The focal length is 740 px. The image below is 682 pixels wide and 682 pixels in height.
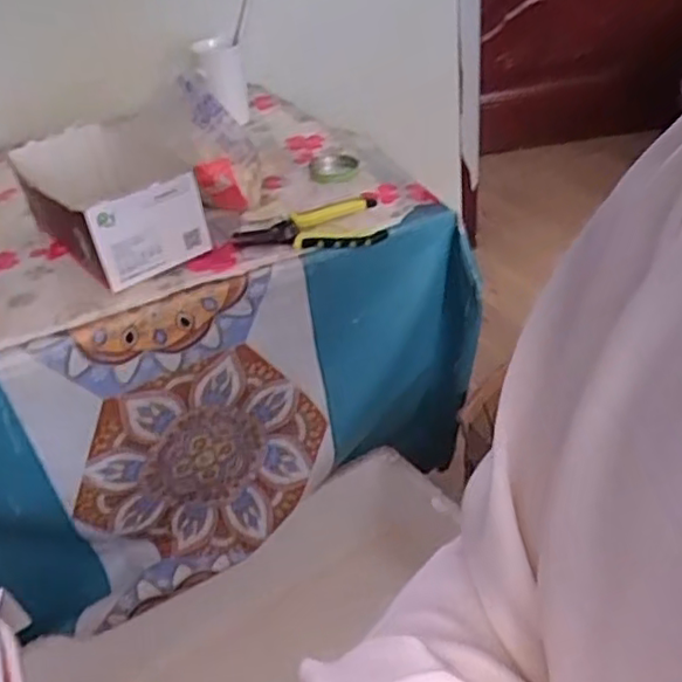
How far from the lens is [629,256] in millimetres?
267

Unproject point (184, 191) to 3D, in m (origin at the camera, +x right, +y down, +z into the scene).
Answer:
(-0.163, -0.156, 0.768)

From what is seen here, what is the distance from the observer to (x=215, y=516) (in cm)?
93.6

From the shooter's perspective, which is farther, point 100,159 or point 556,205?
point 556,205

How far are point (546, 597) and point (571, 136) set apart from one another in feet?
7.11

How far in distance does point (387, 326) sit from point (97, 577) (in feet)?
1.60

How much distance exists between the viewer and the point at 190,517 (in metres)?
0.94

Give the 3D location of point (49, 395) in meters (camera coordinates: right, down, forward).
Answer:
(-0.289, 0.054, 0.736)

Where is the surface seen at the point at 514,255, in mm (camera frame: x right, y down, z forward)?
(459, -226, 1961)

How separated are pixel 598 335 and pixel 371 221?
1.995ft

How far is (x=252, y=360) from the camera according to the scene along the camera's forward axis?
0.85m

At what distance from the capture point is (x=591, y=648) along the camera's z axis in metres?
0.27

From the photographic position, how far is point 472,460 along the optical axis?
1.00m

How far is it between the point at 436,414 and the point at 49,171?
1.975ft

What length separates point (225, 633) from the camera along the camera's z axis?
3.276 feet

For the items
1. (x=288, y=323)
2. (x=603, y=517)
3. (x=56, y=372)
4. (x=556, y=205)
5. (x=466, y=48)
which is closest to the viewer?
(x=603, y=517)

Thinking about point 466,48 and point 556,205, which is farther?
point 556,205

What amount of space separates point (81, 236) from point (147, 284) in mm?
81

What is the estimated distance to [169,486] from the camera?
2.895 ft

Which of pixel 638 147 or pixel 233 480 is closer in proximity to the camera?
pixel 233 480

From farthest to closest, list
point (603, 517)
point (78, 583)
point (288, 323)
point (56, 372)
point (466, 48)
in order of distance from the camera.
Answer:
point (466, 48), point (78, 583), point (288, 323), point (56, 372), point (603, 517)

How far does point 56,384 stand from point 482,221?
4.664 ft

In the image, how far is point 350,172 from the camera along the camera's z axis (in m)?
0.99
